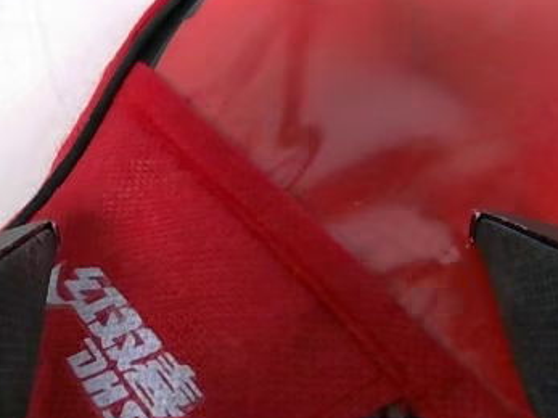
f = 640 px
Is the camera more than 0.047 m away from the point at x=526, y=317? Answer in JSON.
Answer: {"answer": true}
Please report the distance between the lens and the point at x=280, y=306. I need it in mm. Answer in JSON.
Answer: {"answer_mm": 109}
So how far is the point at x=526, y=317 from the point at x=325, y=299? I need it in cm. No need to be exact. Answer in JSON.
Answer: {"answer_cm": 3}
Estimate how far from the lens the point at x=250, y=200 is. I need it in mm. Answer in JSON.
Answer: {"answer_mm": 115}
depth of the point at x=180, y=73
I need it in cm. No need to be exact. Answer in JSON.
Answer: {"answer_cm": 14}
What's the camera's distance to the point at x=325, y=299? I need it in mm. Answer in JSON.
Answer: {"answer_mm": 109}
